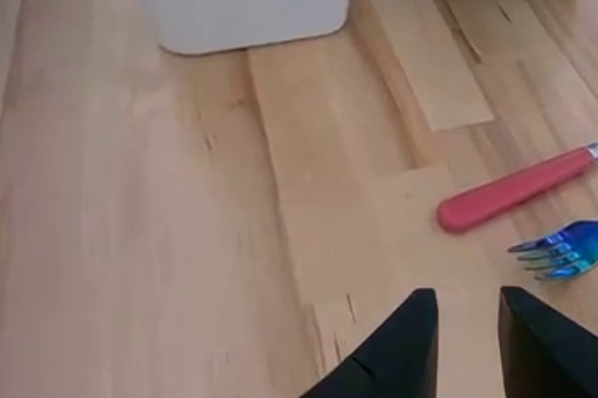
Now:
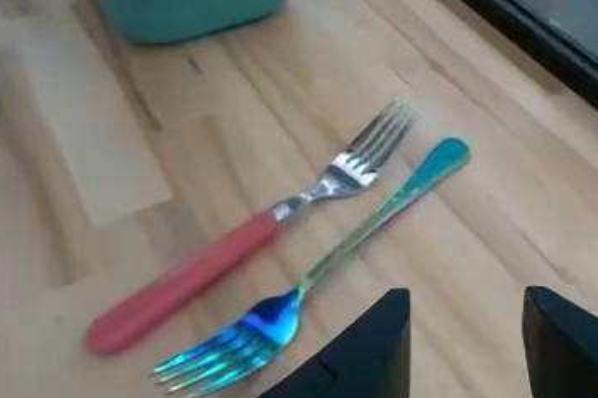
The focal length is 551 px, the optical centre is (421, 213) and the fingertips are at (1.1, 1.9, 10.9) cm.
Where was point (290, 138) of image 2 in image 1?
[592, 93]
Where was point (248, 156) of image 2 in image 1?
[555, 101]
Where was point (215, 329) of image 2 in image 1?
[539, 234]
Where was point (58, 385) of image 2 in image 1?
[414, 247]
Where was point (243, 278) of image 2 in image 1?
[557, 200]
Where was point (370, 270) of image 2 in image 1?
out of view
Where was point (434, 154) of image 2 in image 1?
out of view
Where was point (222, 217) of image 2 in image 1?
[537, 146]
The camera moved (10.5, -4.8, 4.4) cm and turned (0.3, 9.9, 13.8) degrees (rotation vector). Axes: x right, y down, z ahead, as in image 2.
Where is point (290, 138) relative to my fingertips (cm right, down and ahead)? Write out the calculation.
In image 1: (592, 93)
Lens distortion: small
Corrected for the turn = (592, 93) rotated by (-0.3, -9.9, -13.8) degrees = (461, 75)
Shift in x = 461 − 290 = 171 px
Pixels from centre = 461 − 421 = 40 px
Depth = (focal length × move right − pixels from centre × move ahead) ÷ shift = (551 × 10.5 − 40 × 4.4) ÷ 171 = (5785.5 − 176) ÷ 171 = 5609.5 ÷ 171 = 32.8 cm
Right of the camera = (x − centre x) × depth ÷ focal length = (290 − 421) × 32.8 ÷ 551 = -7.8 cm
Down from the camera = (y − centre y) × depth ÷ focal length = (138 − 213) × 32.8 ÷ 551 = -4.5 cm
Offset = (right, down, depth) − fingertips = (-7.8, -4.5, 32.8) − (1.1, 1.9, 10.9) = (-8.9, -6.4, 21.9) cm
If I closed now, would that point be between the fingertips? no
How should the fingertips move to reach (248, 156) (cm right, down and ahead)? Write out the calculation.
In image 1: (555, 101)
Lens distortion: small
Corrected for the turn = (555, 101) rotated by (-0.3, -9.9, -13.8) degrees = (429, 90)
Shift in x = 429 − 248 = 181 px
Pixels from centre = 429 − 421 = 8 px
Depth = (focal length × move right − pixels from centre × move ahead) ÷ shift = (551 × 10.5 − 8 × 4.4) ÷ 181 = (5785.5 − 35.2) ÷ 181 = 5750.3 ÷ 181 = 31.8 cm
Right of the camera = (x − centre x) × depth ÷ focal length = (248 − 421) × 31.8 ÷ 551 = -10.0 cm
Down from the camera = (y − centre y) × depth ÷ focal length = (156 − 213) × 31.8 ÷ 551 = -3.3 cm
Offset = (right, down, depth) − fingertips = (-10.0, -3.3, 31.8) − (1.1, 1.9, 10.9) = (-11.1, -5.2, 20.9) cm
If I closed now, would that point be between the fingertips? no
